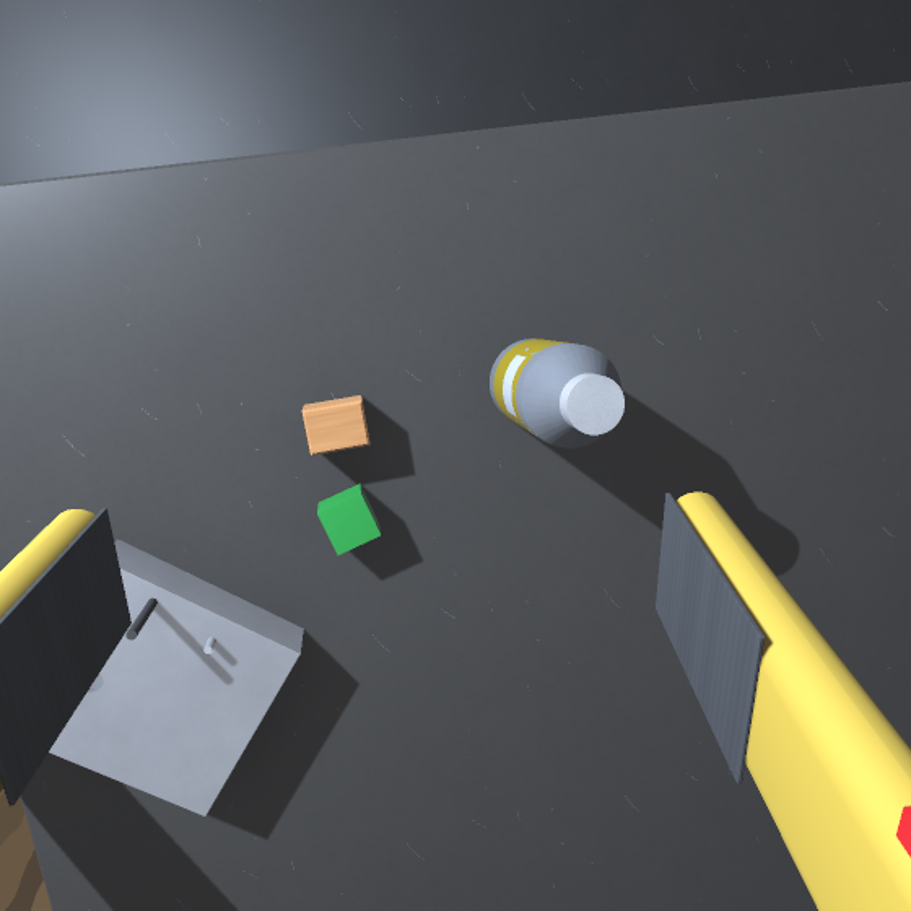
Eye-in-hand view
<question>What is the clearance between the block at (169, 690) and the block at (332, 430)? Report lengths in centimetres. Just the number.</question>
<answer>11.2</answer>
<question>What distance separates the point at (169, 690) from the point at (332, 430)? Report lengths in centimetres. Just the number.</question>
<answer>18.9</answer>
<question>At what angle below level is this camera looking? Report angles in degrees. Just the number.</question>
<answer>77</answer>
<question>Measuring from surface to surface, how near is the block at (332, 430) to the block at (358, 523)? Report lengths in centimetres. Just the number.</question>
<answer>2.9</answer>
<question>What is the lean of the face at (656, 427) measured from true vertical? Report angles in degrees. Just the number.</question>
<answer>90</answer>
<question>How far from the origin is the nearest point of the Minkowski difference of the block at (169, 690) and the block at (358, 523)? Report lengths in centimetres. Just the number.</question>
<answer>6.4</answer>
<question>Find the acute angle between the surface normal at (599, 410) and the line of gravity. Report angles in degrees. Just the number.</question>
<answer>0</answer>
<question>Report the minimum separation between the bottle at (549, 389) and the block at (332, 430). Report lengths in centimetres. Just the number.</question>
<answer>8.4</answer>
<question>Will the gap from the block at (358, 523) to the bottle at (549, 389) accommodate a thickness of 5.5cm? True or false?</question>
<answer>true</answer>
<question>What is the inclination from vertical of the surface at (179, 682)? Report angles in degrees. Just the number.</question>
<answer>90</answer>
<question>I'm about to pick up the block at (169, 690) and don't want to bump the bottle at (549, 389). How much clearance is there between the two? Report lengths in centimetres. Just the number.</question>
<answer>19.7</answer>
